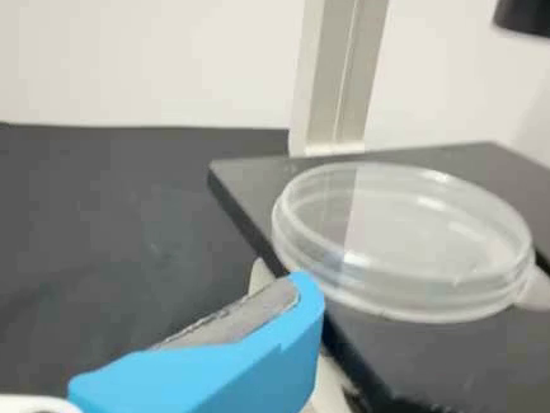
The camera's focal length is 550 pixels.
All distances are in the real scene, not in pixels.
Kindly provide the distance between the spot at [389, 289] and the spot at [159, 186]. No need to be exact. 0.61 m
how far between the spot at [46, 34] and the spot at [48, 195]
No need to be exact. 0.34 m
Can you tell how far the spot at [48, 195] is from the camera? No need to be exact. 0.70 m
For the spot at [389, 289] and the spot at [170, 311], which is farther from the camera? the spot at [170, 311]
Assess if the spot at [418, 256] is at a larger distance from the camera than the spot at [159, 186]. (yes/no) no
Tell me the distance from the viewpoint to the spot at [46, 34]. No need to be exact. 0.90 m
